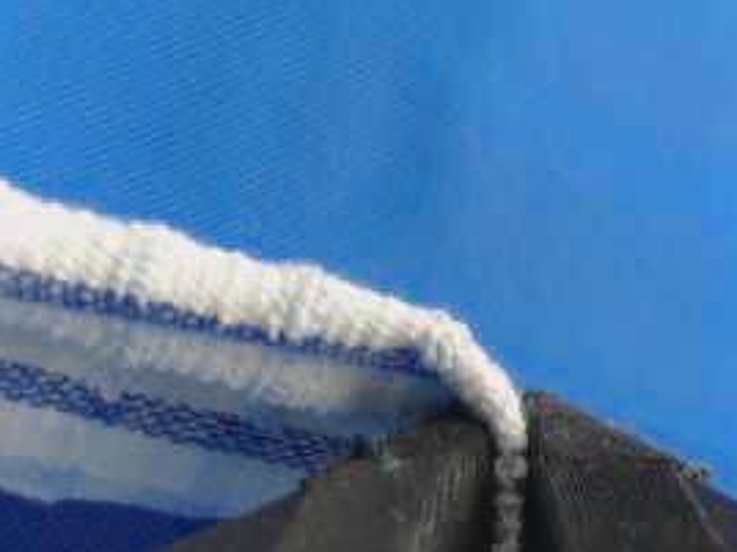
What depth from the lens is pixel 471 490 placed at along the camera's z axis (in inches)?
5.21

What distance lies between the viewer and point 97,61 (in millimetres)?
275

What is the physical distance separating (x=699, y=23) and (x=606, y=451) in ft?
0.692

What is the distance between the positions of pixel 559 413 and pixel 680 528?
39 millimetres

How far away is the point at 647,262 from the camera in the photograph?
0.302 m

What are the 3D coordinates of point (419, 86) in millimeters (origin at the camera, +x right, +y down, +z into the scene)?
(9, -32, 299)

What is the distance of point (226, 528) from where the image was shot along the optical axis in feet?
0.395

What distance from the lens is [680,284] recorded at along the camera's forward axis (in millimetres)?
303

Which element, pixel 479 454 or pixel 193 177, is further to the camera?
pixel 193 177

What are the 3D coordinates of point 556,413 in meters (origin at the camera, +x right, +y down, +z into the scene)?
(0.017, 0.012, 0.155)

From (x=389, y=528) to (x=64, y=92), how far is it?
0.165m

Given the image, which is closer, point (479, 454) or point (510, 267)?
point (479, 454)

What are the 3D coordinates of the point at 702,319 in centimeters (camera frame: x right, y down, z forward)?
(5.8, 0.8, 30.1)

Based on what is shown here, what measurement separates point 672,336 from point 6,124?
115 mm

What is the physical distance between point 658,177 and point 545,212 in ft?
0.090

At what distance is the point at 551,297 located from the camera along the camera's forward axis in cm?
29.0

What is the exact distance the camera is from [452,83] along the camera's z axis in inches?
11.90

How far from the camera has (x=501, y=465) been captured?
5.80 inches

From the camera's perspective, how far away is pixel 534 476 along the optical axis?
0.455ft

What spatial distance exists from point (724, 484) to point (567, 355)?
34 mm
